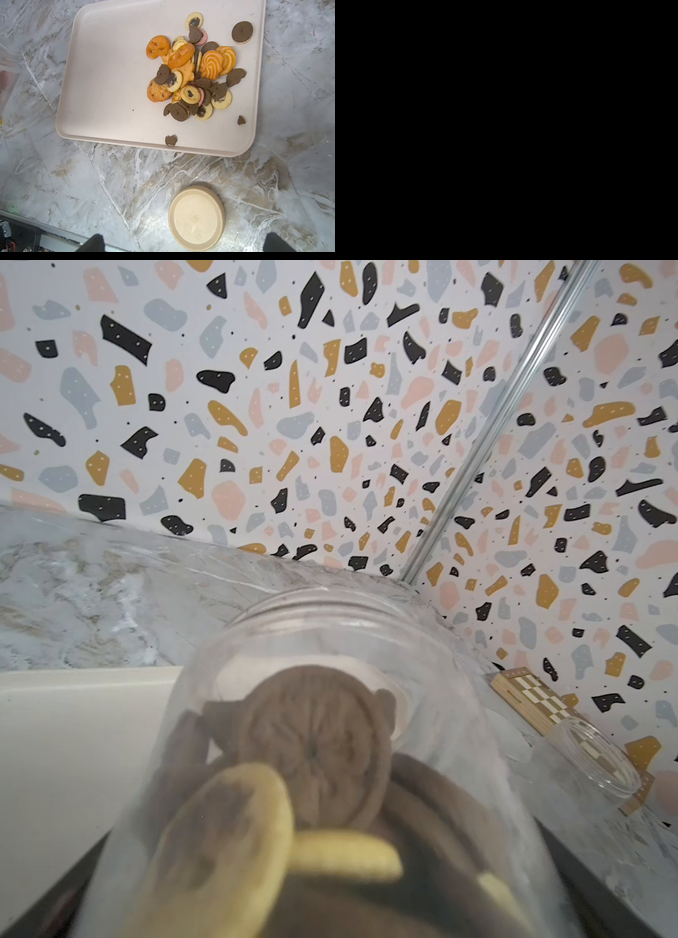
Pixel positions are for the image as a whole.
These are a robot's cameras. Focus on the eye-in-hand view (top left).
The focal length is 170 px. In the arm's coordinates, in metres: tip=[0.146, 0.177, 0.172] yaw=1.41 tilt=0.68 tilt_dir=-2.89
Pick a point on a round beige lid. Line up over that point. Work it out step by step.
Round beige lid: at (197, 218)
Spot straight below the gripper: (217, 202)
Gap right in the image ≈ -0.029 m
Gap up in the image ≈ -0.022 m
Image right, in the arm's axes = (cos(yaw), sin(yaw)) = (cos(1.41), sin(1.41)) = (0.160, 0.987)
Image up, in the arm's axes = (-sin(yaw), cos(yaw)) = (-0.987, 0.160)
Move = gap right · image right + gap up · image up = -0.029 · (0.160, 0.987) + (-0.022) · (-0.987, 0.160) = (0.017, -0.032) m
Target = tip + move = (0.146, 0.177) + (0.017, -0.032) = (0.163, 0.145) m
Distance to move = √(0.017² + (-0.032)²) = 0.036 m
Lined up to begin with (within 0.02 m)? 0.036 ≥ 0.02, so no
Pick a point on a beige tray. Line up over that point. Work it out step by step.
Beige tray: at (110, 76)
Spot straight below the gripper: (217, 202)
Gap right in the image ≈ -0.201 m
Gap up in the image ≈ 0.211 m
Image right, in the arm's axes = (cos(yaw), sin(yaw)) = (cos(1.41), sin(1.41)) = (0.160, 0.987)
Image up, in the arm's axes = (-sin(yaw), cos(yaw)) = (-0.987, 0.160)
Move = gap right · image right + gap up · image up = -0.201 · (0.160, 0.987) + 0.211 · (-0.987, 0.160) = (-0.240, -0.165) m
Target = tip + move = (0.146, 0.177) + (-0.240, -0.165) = (-0.094, 0.012) m
Distance to move = √((-0.240)² + (-0.165)²) = 0.291 m
Lined up to begin with (within 0.02 m)? 0.291 ≥ 0.02, so no
